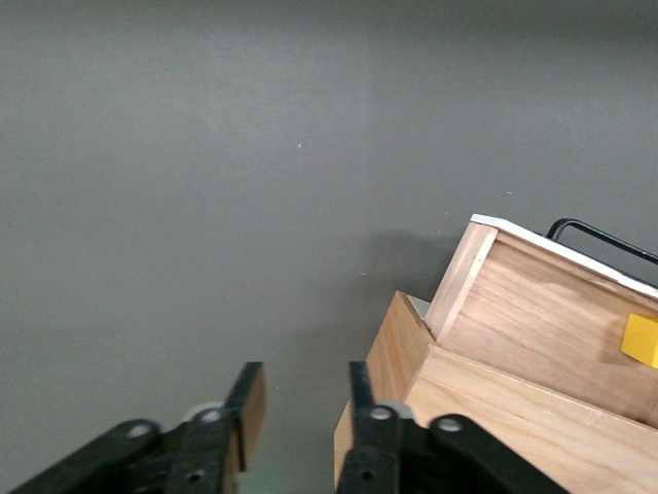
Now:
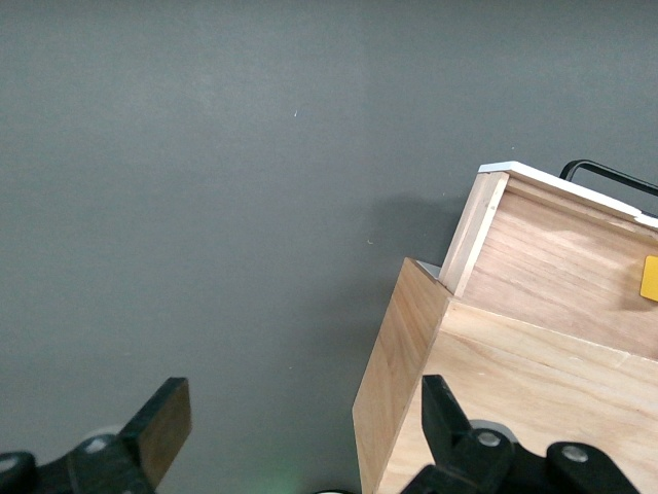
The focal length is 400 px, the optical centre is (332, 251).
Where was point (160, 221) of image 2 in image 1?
[162, 238]
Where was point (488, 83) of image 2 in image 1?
[490, 129]
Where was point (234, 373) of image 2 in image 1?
[223, 389]
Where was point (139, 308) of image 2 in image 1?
[135, 319]
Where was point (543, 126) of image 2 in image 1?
[541, 173]
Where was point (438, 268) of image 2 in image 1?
[427, 305]
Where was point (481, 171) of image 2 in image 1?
[473, 220]
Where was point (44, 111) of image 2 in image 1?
[58, 125]
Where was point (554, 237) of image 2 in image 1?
[540, 288]
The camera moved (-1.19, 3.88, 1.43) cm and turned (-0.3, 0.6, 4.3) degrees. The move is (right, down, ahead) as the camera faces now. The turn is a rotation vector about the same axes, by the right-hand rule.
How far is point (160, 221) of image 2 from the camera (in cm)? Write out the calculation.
Match in image 1: (162, 238)
Lens distortion: small
Without the rotation = (162, 238) rotated by (0.3, -0.6, -4.3) degrees = (156, 249)
Shift in y = 249 - 221 = 28 px
Pixels from centre = 249 - 251 = -2 px
Depth = (focal length * move down - pixels from centre * move ahead) / shift = (400 * 3.88 - (-2) * 1.43) / 28 = (1552 - (-2.86)) / 28 = 1554.86 / 28 = 55.5 cm
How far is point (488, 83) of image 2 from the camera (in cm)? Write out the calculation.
Match in image 1: (490, 129)
Lens distortion: small
Without the rotation = (490, 129) rotated by (0.3, -0.6, -4.3) degrees = (476, 116)
Shift in y = 116 - 83 = 33 px
Pixels from centre = 116 - 251 = -135 px
Depth = (focal length * move down - pixels from centre * move ahead) / shift = (400 * 3.88 - (-135) * 1.43) / 33 = (1552 - (-193.05)) / 33 = 1745.05 / 33 = 52.9 cm
